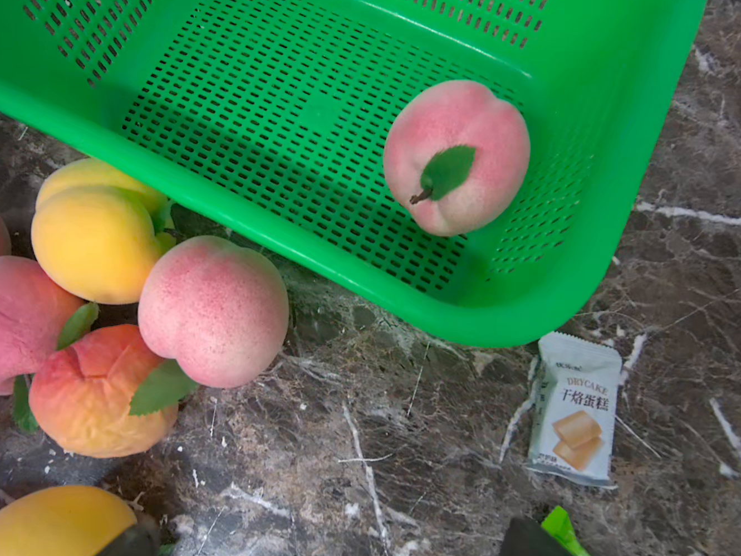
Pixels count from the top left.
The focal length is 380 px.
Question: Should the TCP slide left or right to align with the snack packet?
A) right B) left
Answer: A)

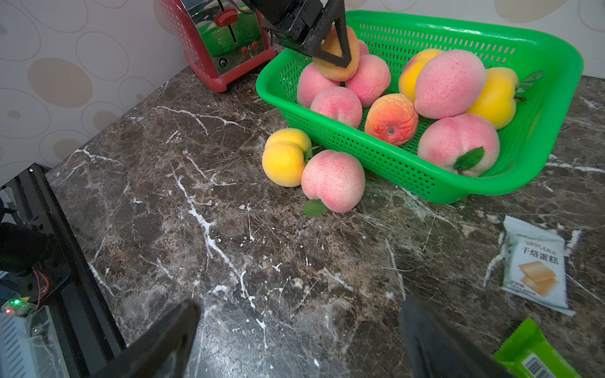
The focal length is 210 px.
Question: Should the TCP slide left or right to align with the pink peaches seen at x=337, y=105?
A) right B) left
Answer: A)

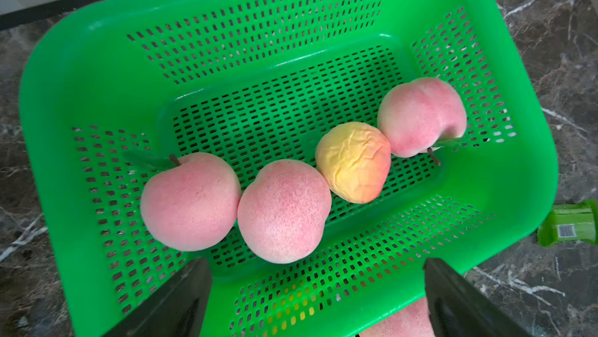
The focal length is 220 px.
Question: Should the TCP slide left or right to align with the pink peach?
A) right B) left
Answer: B)

